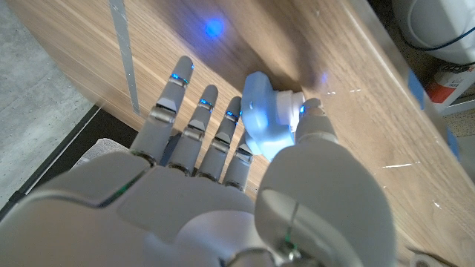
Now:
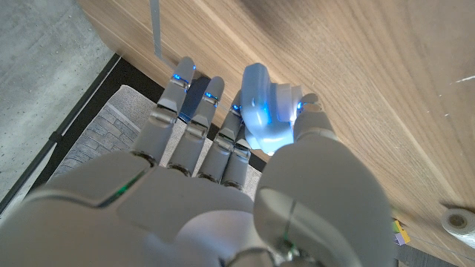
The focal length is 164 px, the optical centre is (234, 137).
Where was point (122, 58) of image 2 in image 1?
[102, 109]
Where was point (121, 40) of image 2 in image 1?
[99, 96]
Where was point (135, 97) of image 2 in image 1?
[113, 148]
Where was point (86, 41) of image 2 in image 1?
[64, 96]
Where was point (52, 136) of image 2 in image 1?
[13, 196]
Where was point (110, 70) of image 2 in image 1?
[88, 120]
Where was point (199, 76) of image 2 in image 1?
[176, 132]
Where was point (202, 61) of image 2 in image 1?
[178, 122]
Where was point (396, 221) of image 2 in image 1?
hidden
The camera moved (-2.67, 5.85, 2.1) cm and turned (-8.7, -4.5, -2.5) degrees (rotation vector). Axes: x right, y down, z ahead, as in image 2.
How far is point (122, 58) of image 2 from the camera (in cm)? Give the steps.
Match in image 1: (102, 109)
Lens distortion: small, but non-square pixels can throw off triangulation
Depth ≈ 63.3 cm
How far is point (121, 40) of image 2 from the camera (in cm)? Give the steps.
Match in image 1: (99, 96)
Lens distortion: small, but non-square pixels can throw off triangulation
Depth ≈ 48.6 cm
